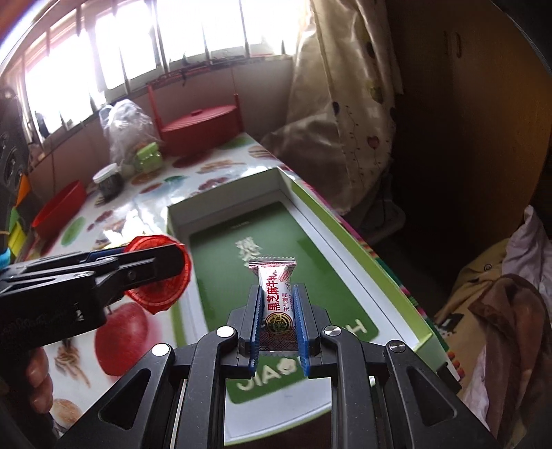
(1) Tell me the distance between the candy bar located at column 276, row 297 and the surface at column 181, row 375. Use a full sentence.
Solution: The straight-line distance between the candy bar located at column 276, row 297 and the surface at column 181, row 375 is 0.067 m.
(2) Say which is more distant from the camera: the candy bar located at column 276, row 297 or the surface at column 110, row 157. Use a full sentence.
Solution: As for the candy bar located at column 276, row 297 and the surface at column 110, row 157, the farther away is the surface at column 110, row 157.
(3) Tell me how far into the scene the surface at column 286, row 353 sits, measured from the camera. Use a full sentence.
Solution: The distance from the camera to the surface at column 286, row 353 is 0.094 m.
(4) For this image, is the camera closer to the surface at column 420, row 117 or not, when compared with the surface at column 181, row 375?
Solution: No
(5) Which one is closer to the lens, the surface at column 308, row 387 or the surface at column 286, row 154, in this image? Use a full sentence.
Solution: Comparing the surface at column 308, row 387 and the surface at column 286, row 154, the smaller distance from the camera belongs to the surface at column 308, row 387.
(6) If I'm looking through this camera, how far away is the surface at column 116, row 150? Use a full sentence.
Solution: The camera's distance to the surface at column 116, row 150 comes out to 0.397 m.
